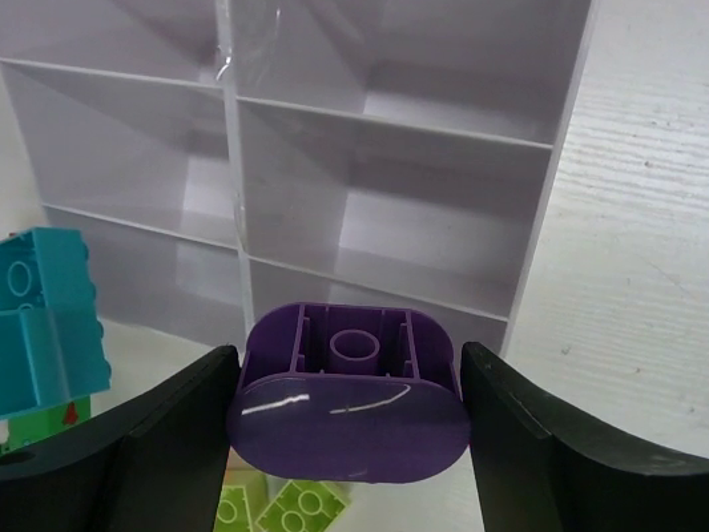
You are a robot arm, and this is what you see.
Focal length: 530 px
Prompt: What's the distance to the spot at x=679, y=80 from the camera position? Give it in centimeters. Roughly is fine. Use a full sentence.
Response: The range from the camera to the spot at x=679, y=80 is 22 centimeters.

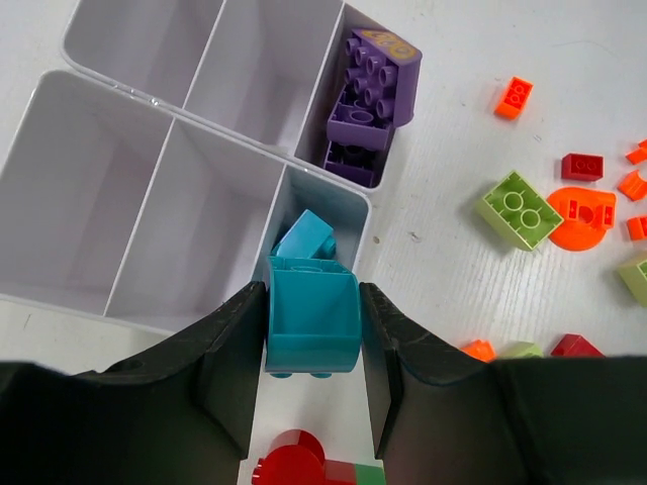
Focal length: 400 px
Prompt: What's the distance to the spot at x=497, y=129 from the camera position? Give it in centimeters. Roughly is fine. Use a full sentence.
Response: The range from the camera to the spot at x=497, y=129 is 29 centimeters.

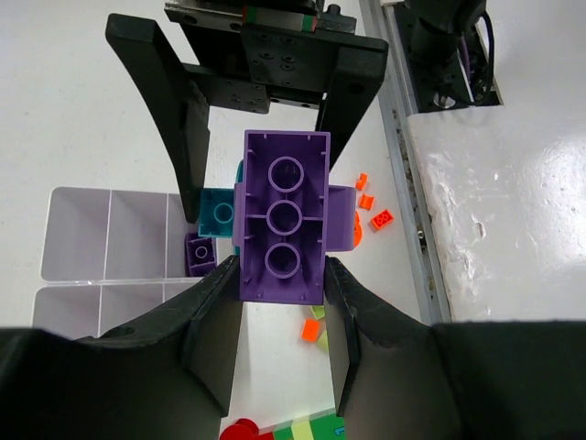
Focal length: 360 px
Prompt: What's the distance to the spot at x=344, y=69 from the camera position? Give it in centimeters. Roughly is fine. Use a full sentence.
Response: The range from the camera to the spot at x=344, y=69 is 14 centimeters.

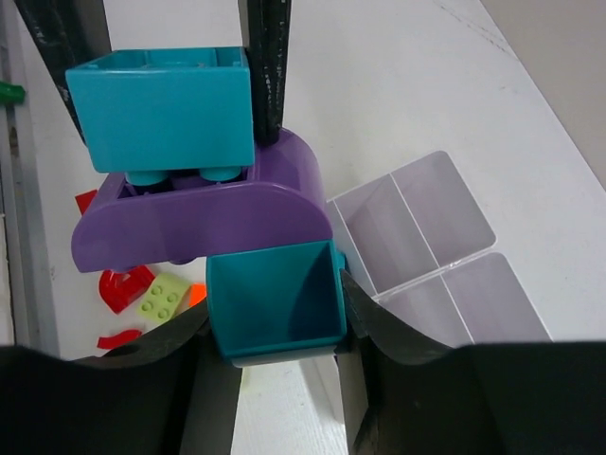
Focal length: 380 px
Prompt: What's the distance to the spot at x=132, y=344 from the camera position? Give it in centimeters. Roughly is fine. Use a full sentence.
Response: The range from the camera to the spot at x=132, y=344 is 8 centimeters.

